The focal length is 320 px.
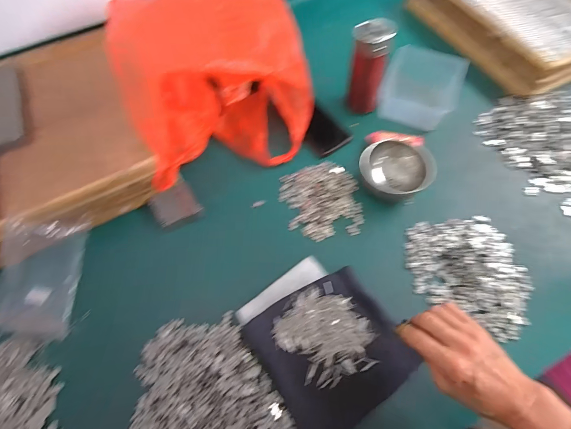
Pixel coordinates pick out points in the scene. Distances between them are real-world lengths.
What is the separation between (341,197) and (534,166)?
0.35m

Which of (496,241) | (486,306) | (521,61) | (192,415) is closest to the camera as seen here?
(192,415)

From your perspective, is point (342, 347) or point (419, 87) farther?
point (419, 87)

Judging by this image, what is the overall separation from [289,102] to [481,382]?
506 mm

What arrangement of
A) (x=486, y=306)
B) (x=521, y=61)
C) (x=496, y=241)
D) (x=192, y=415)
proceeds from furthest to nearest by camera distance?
(x=521, y=61) > (x=496, y=241) > (x=486, y=306) > (x=192, y=415)

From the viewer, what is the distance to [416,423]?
39.9 cm

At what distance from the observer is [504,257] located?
482 millimetres

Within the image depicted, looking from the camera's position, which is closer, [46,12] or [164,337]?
[164,337]

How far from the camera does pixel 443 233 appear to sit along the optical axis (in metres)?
0.51

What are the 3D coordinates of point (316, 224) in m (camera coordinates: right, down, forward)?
(0.053, 0.016, 0.528)

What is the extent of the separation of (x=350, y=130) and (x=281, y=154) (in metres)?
0.15

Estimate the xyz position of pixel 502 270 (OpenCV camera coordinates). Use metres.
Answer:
(0.328, 0.084, 0.471)

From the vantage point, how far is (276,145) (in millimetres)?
582

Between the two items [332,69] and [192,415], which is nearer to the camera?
[192,415]

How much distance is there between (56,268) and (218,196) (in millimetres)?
268

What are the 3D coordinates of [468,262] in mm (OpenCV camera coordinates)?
(277, 71, 472)

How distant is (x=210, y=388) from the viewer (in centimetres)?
42.5

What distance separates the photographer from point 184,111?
0.56 m

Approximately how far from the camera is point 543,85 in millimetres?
591

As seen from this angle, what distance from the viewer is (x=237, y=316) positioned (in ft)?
1.52

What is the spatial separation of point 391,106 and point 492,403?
0.50 meters

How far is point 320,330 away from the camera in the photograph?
1.462 ft

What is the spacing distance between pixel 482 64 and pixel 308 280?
2.019 ft
